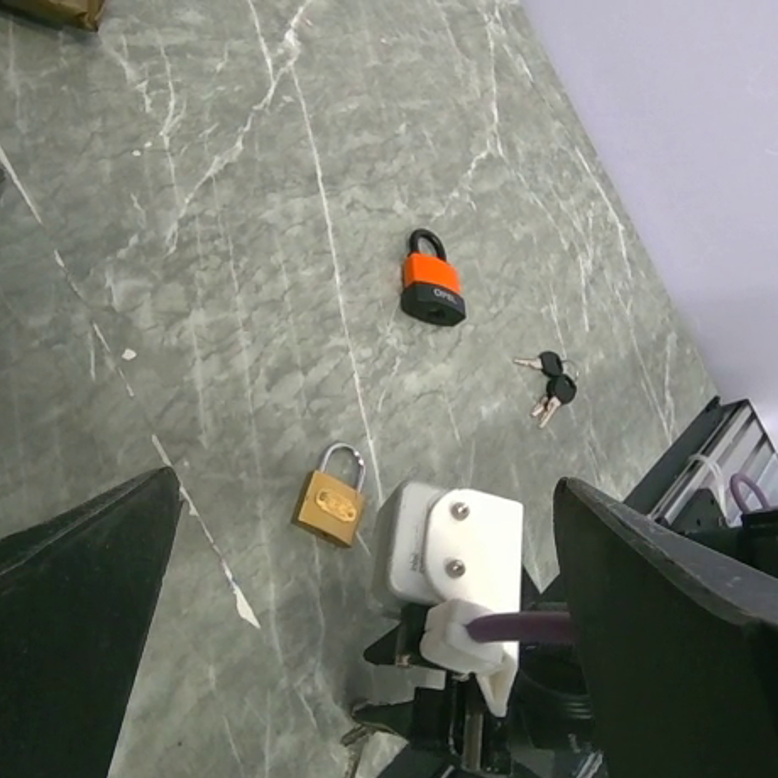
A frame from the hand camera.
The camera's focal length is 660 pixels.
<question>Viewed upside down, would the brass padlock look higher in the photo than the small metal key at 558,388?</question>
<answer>yes</answer>
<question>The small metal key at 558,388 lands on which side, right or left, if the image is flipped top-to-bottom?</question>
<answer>right</answer>
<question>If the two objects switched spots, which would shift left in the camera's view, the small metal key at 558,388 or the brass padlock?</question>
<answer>the small metal key</answer>
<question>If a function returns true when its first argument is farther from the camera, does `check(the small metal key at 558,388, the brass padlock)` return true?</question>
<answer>yes</answer>
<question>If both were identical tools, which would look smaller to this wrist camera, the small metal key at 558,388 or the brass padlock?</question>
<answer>the small metal key</answer>
